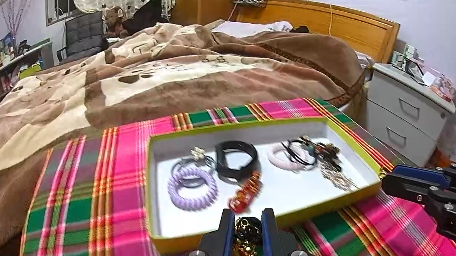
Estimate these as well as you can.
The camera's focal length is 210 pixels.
Please work out how wide the black wristband located at <241, 146> is. I need it in m.
0.050 metres
Estimate how far from the lens the brown blanket located at <166, 70> is. I need it in m.
0.694 metres
How far off is the shallow rectangular box located at <298, 196> from whoever took this picture in m?
0.242 metres
